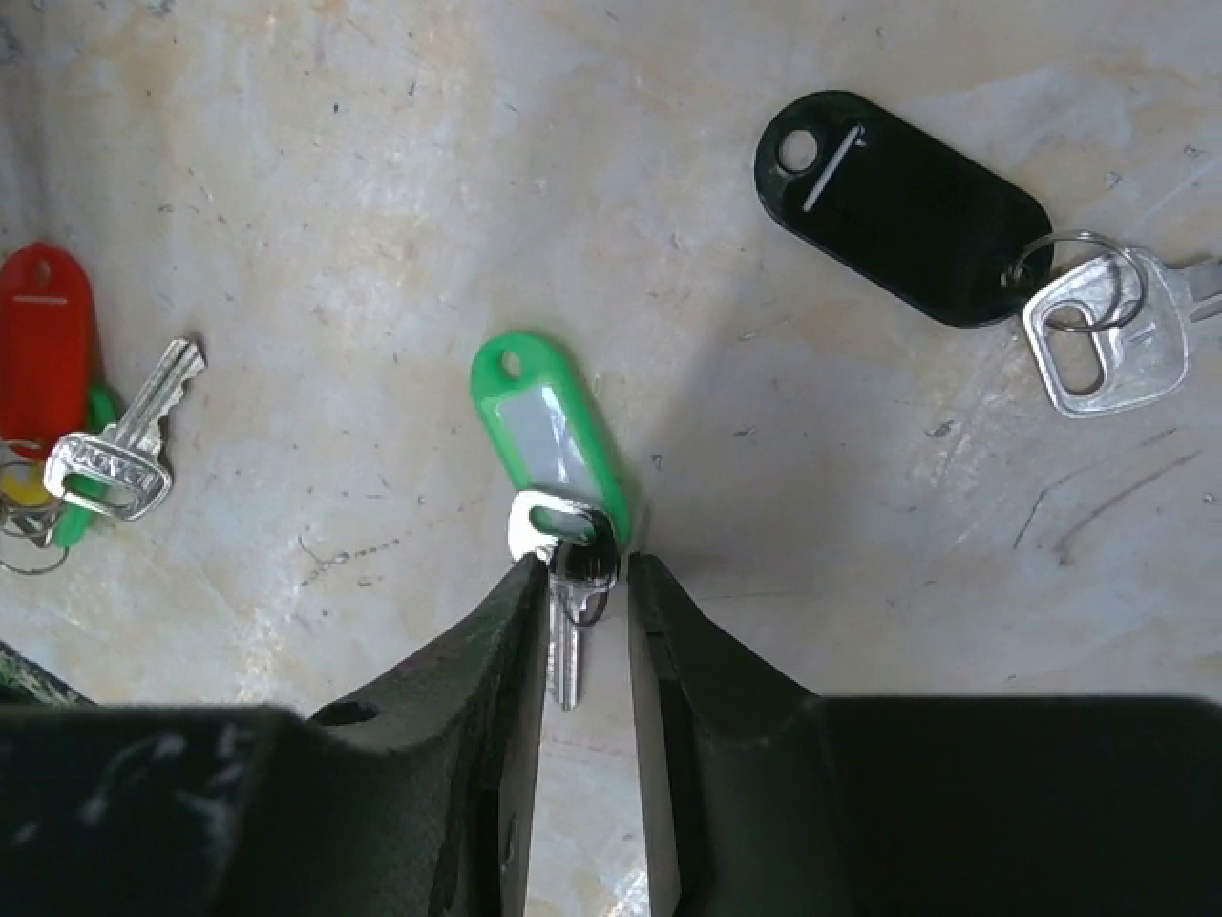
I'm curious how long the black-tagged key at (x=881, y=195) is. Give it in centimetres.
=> About 4.9 cm, I think.
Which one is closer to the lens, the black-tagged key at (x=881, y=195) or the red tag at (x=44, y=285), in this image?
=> The black-tagged key is in front.
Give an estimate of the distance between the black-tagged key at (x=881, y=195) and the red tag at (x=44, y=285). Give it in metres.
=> Around 0.177 m.
